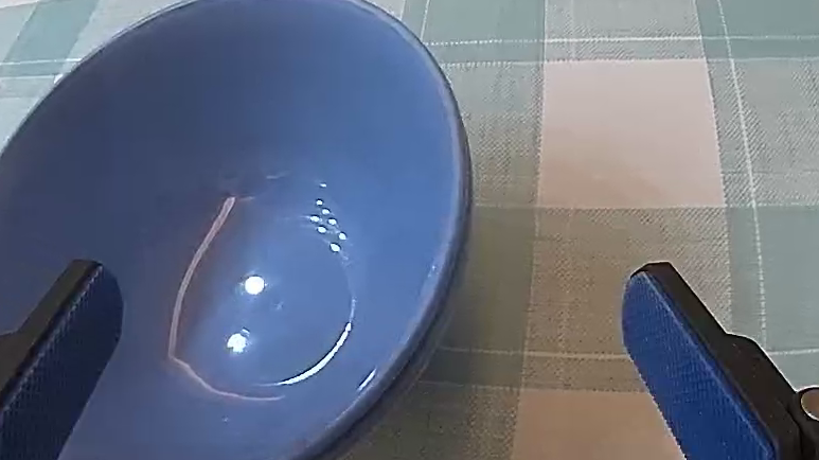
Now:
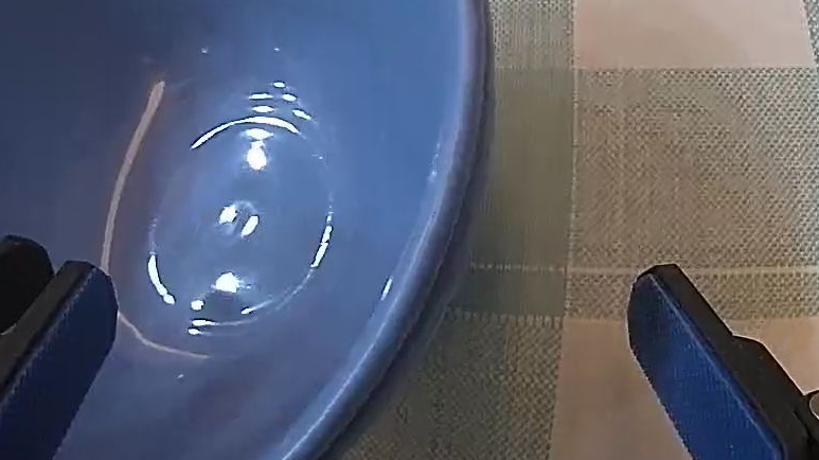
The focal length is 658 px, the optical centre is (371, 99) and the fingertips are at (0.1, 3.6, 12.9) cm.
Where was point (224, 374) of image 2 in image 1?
[262, 415]
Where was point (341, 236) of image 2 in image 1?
[359, 320]
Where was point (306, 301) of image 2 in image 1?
[330, 368]
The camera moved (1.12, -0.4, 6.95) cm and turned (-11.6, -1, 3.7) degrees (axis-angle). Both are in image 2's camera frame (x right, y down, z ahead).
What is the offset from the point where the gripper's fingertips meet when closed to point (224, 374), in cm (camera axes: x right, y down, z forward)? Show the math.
In image 1: (262, 415)
Lens distortion: too large to triangulate
Depth by eye ≈ 15.8 cm
Right of the camera ≈ -3.9 cm
Down from the camera ≈ 7.2 cm
From the fingertips = (right, down, depth) - fingertips = (-3.9, 7.2, 15.8) - (0.1, 3.6, 12.9) = (-4.0, 3.6, 2.9) cm
Between the fingers? no
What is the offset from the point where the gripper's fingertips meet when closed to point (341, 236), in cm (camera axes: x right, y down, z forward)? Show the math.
In image 1: (359, 320)
Lens distortion: too large to triangulate
Depth by eye ≈ 16.8 cm
Right of the camera = (x - centre x) * depth / focal length = (341 - 371) * 16.8 / 658 = -0.8 cm
Down from the camera = (y - centre y) * depth / focal length = (236 - 99) * 16.8 / 658 = 3.5 cm
From the fingertips = (right, down, depth) - fingertips = (-0.8, 3.5, 16.8) - (0.1, 3.6, 12.9) = (-0.9, -0.1, 3.9) cm
Between the fingers? no
